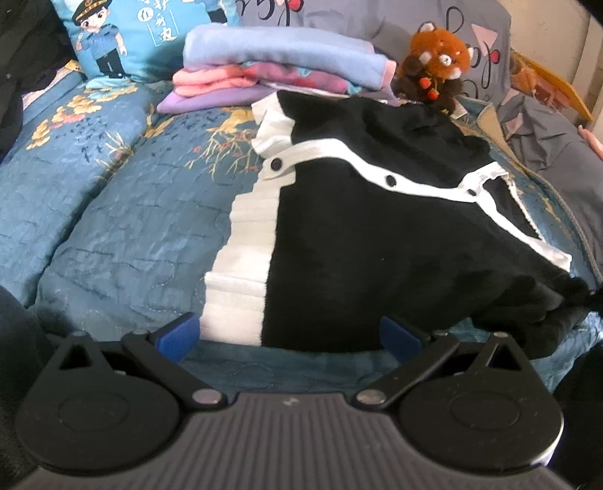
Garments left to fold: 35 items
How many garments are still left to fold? There are 35 items left to fold.
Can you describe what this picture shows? A two-fingered gripper faces a bed with a blue quilt, where a black garment with white trim is spread out near a stack of folded fabrics, a cushion and a plush toy.
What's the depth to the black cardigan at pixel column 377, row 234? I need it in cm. 20.5 cm
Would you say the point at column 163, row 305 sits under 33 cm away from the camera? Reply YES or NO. YES
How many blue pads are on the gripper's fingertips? Two blue pads
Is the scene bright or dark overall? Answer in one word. Bright
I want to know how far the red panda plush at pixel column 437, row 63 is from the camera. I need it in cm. 44.9 cm
